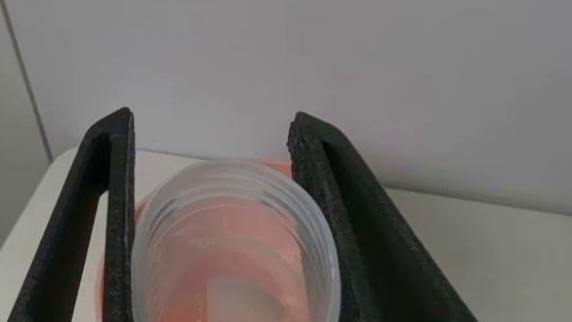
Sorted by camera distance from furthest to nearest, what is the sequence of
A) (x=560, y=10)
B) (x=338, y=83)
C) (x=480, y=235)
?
(x=480, y=235), (x=338, y=83), (x=560, y=10)

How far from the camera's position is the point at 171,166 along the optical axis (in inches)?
17.79

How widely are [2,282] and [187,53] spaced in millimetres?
181

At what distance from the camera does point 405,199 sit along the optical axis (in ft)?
1.44

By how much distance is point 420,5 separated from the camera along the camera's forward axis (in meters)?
0.35

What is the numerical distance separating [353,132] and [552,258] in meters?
0.13

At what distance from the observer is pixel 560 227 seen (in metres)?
0.43

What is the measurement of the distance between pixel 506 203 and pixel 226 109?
0.600 ft

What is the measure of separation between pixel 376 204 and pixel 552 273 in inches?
13.22

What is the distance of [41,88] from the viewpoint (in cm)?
42.9

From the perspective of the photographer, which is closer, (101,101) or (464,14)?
(464,14)

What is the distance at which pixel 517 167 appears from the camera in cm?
41.7

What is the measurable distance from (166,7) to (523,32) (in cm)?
18.4

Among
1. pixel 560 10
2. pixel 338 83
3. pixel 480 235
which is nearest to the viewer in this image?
pixel 560 10

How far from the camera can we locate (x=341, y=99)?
398mm

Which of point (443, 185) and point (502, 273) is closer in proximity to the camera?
point (502, 273)

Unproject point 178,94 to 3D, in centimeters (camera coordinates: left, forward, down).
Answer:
(6.8, 41.4, -4.2)

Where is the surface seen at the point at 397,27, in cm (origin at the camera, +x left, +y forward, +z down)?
(-5.6, 35.9, -6.9)

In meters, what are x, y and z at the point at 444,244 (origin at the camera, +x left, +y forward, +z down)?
(-0.091, 0.415, 0.049)

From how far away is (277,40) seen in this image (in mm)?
375

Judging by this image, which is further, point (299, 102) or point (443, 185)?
point (443, 185)

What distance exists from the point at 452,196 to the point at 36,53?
28.0cm

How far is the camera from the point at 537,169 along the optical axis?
0.42 meters
